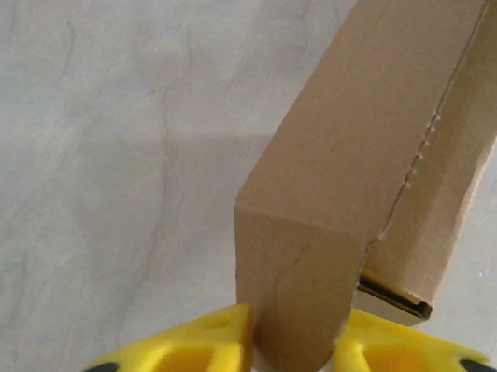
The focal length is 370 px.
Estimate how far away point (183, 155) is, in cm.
32.7
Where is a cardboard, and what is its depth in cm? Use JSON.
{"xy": [360, 179], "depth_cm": 7.2}
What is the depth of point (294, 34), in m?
0.331
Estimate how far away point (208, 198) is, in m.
0.314
